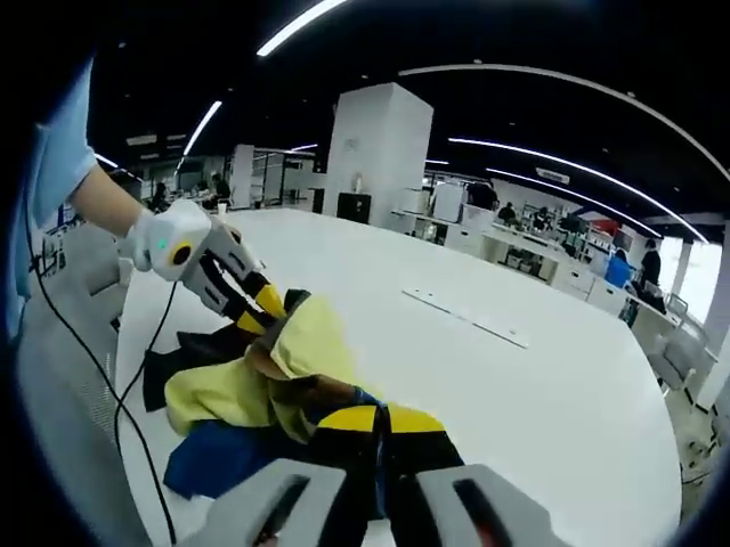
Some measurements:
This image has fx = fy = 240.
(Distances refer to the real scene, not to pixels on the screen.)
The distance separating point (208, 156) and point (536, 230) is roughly eight hundred sixteen centimetres.
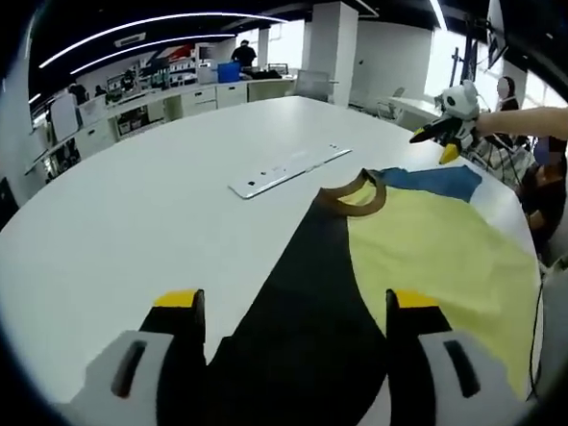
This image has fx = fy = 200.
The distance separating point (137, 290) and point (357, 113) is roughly ninety-one centimetres.
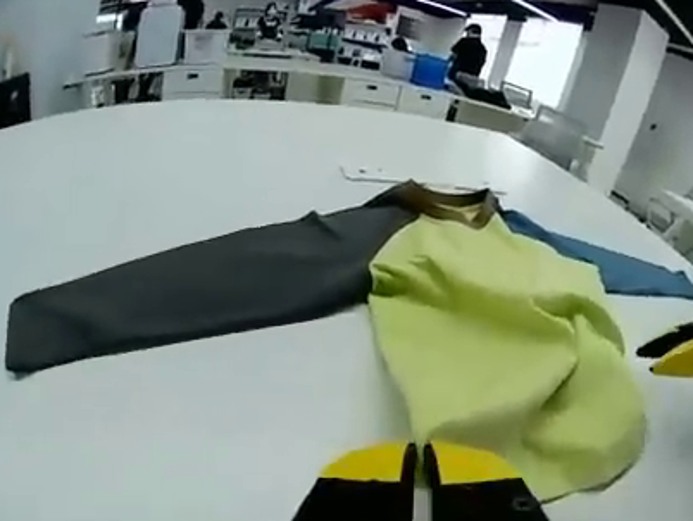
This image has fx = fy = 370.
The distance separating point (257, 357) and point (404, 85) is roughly two hundred forty-four centimetres.
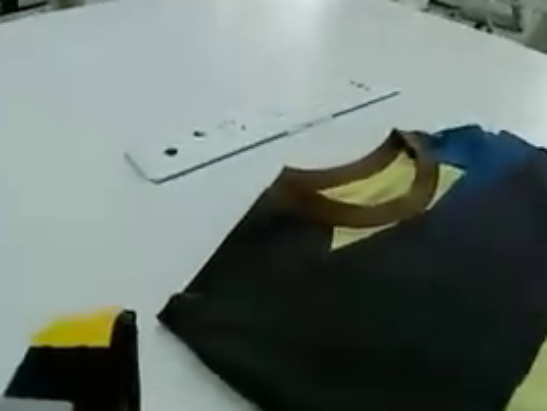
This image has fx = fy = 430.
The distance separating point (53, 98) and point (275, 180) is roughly twenty-eight centimetres.
